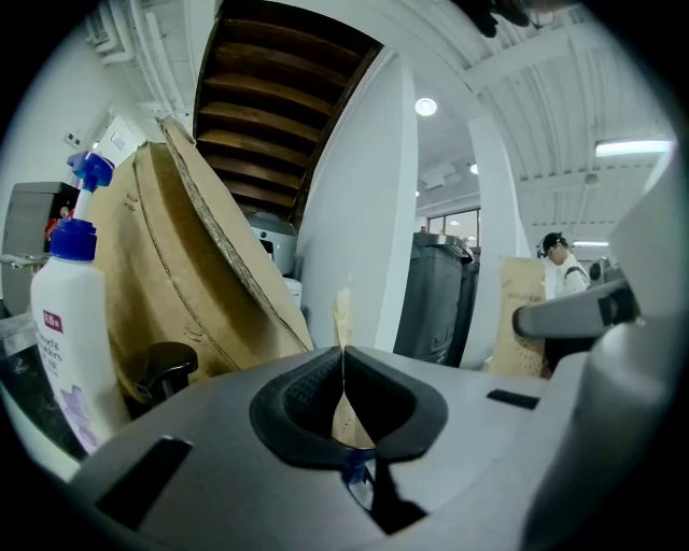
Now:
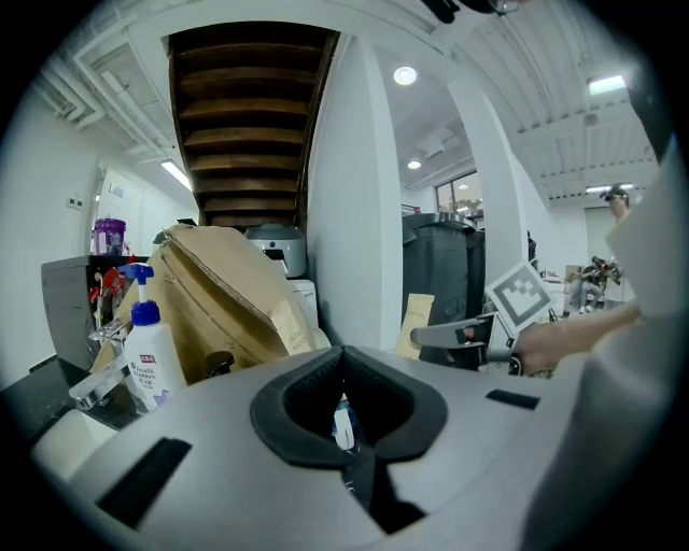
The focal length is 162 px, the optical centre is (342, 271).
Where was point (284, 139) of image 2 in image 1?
[301, 134]
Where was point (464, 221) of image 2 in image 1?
[466, 249]
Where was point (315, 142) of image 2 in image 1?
[329, 146]
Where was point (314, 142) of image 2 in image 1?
[328, 146]
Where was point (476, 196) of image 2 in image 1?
[466, 233]
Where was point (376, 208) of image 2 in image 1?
[390, 215]
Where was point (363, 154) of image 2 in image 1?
[384, 161]
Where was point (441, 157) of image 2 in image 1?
[440, 191]
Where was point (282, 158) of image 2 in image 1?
[293, 153]
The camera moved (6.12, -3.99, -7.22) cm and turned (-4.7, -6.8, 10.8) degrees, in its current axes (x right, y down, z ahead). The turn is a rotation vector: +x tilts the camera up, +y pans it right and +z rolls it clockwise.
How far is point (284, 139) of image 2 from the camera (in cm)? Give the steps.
In image 1: (301, 134)
Lens distortion: too large to triangulate
Depth by eye ≈ 118.3 cm
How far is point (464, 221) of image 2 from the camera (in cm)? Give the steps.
In image 1: (466, 249)
Lens distortion: too large to triangulate
Depth by eye ≈ 67.6 cm
